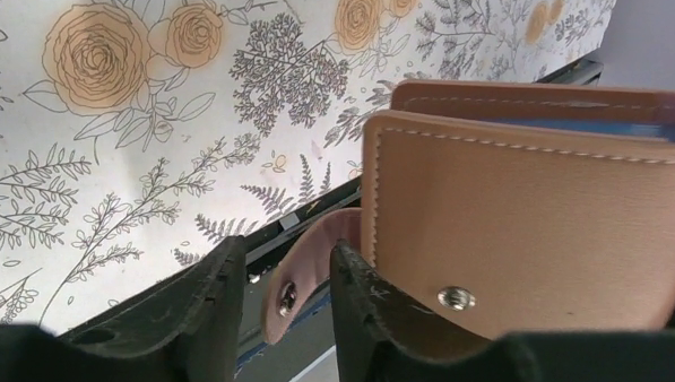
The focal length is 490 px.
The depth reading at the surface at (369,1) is 268 millimeters.
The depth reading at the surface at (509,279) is 134 millimeters.
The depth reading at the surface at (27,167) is 163 millimeters.
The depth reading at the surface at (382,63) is 302 millimeters.
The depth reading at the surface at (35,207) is 171 millimeters.
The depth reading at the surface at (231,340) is 112 millimeters.
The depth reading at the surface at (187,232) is 234 millimeters.
